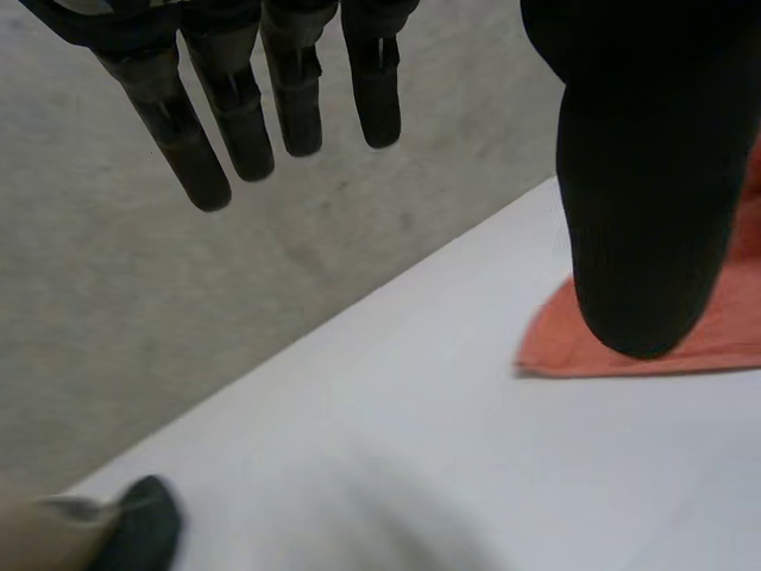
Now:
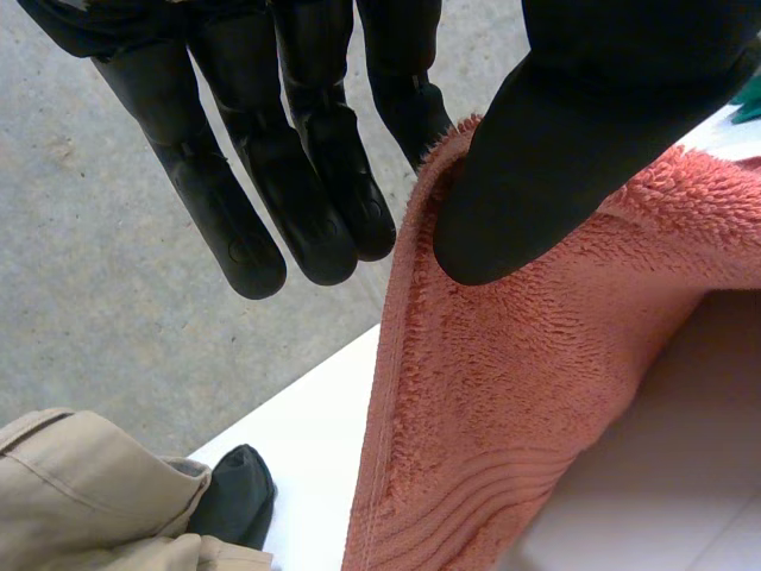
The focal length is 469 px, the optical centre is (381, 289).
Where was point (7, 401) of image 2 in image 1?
out of view
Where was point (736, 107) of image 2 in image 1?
hidden
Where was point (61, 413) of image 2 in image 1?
out of view
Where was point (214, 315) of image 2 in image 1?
[128, 323]
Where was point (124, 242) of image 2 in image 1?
[24, 239]
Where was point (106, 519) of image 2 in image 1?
out of view
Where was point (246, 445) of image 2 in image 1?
[152, 477]
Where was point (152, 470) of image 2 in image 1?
[37, 521]
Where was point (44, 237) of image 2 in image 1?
out of view
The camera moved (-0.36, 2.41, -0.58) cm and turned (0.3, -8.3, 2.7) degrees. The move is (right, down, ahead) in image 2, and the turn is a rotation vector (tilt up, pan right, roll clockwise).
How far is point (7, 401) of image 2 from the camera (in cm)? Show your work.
Same point in image 1: out of view, so can't triangulate
Depth ≈ 56.1 cm
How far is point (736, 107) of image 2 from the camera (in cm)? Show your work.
Same point in image 1: hidden, so can't triangulate
Depth ≈ 69.2 cm
